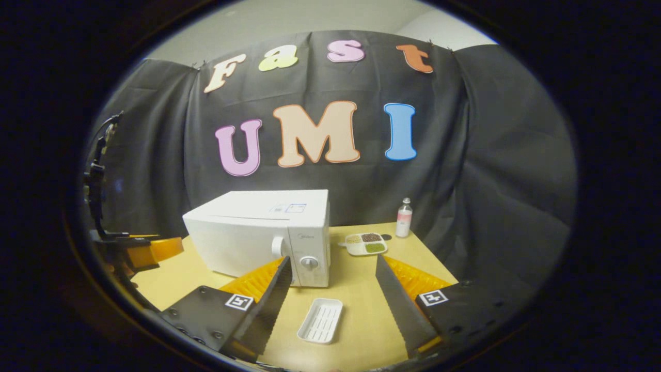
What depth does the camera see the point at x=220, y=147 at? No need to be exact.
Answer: 678 mm
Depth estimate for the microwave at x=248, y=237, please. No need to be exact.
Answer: 335 mm
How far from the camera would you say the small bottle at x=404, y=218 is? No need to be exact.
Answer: 591 mm
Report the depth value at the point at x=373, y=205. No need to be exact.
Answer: 742 mm
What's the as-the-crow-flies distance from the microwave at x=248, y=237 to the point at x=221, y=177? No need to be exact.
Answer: 580 mm
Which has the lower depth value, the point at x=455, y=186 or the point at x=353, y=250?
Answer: the point at x=353, y=250
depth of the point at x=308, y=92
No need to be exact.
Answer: 600 mm
